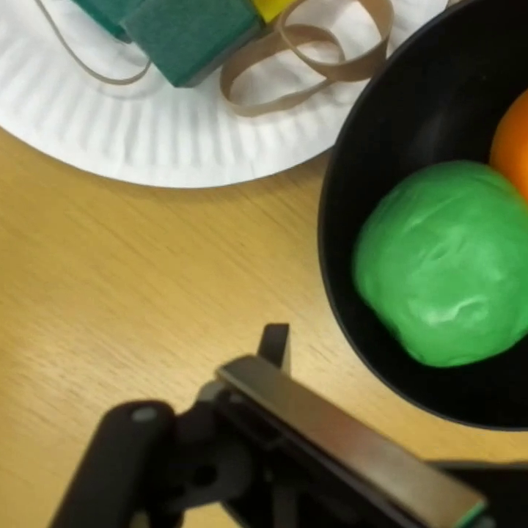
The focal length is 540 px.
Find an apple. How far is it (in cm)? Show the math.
Pixel: (457, 264)
Opposite edges: (393, 188), (518, 341)
Size in the image = sqrt((518 - 393)^2 + (341 - 188)^2) = 198 px
Physical size: about 7.4 cm
Depth = focal length * physical size / size in the image = 540 * 7.4 / 198 = 20.2 cm
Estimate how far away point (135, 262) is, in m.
0.252
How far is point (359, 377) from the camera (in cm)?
28.2
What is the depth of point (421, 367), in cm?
24.1
